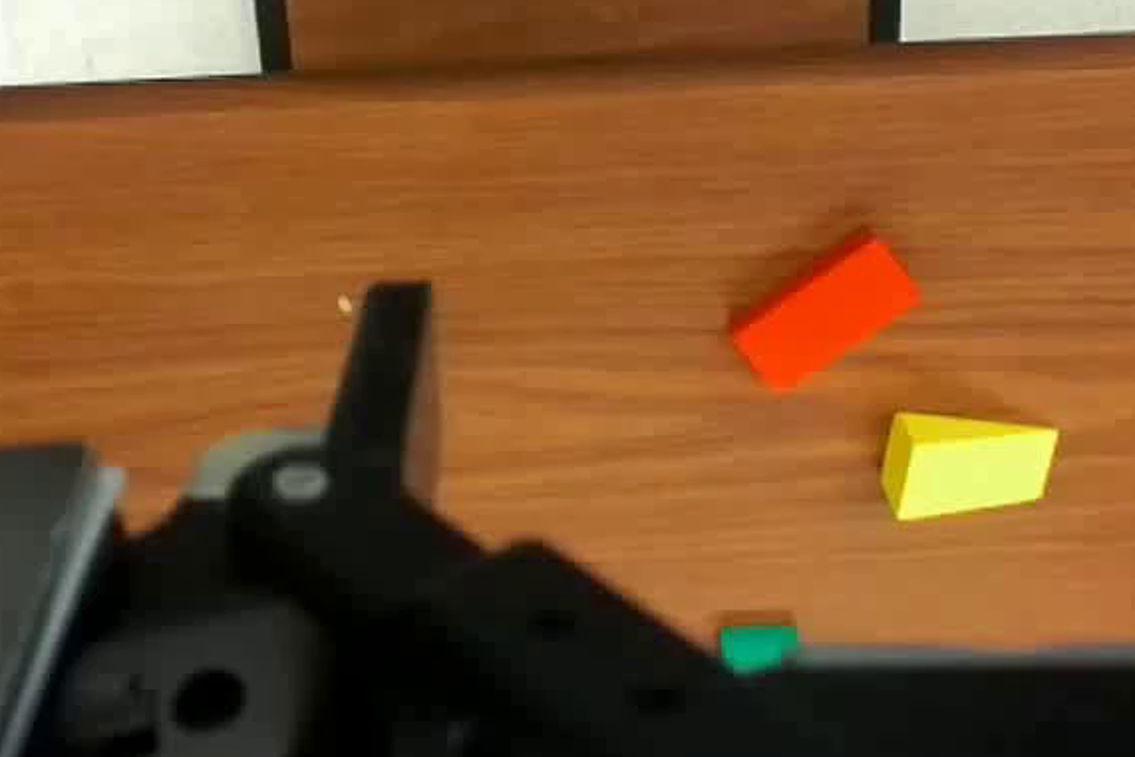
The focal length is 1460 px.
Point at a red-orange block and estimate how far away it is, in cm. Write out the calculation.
Pixel: (851, 291)
Opposite edges: (751, 365), (897, 262)
Apparent size = √((897 - 751)² + (365 - 262)²) = 179 px
Physical size ≈ 6.2 cm
Depth = focal length · physical size / apparent size = 1460 · 6.2 / 179 = 50.6 cm
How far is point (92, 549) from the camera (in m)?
0.105
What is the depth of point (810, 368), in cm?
50.7
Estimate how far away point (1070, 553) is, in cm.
55.2
